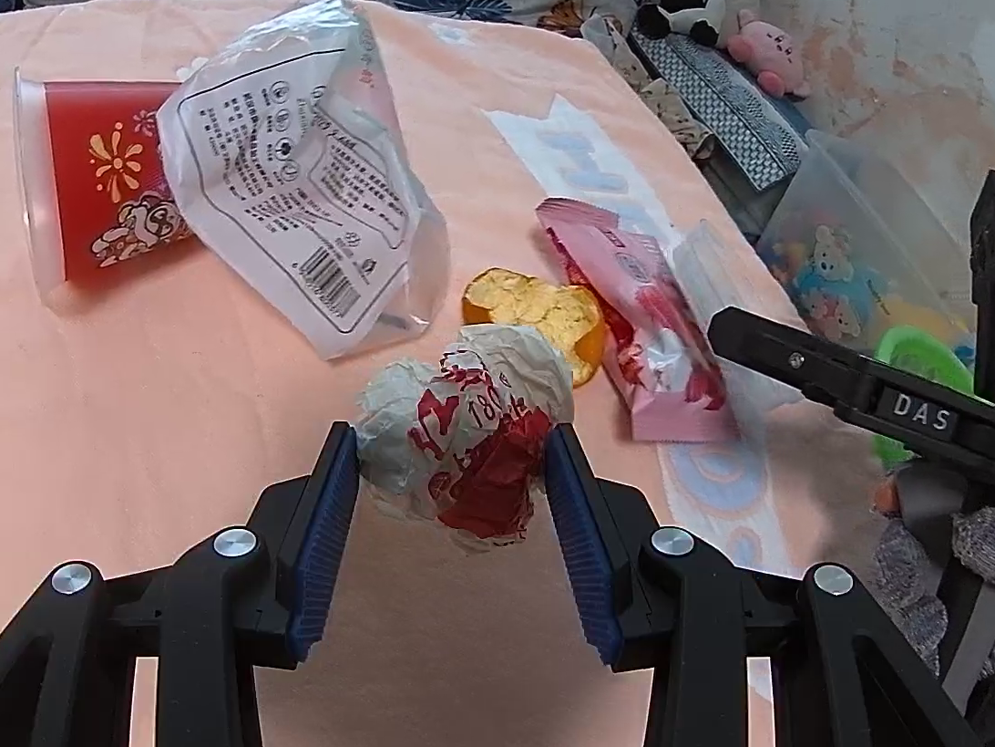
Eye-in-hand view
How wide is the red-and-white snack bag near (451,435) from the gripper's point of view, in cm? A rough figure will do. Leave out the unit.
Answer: 4
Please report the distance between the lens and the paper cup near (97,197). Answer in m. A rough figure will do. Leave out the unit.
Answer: 0.16
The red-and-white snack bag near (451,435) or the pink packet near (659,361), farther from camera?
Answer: pink packet
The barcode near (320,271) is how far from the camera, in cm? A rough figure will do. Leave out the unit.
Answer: 19
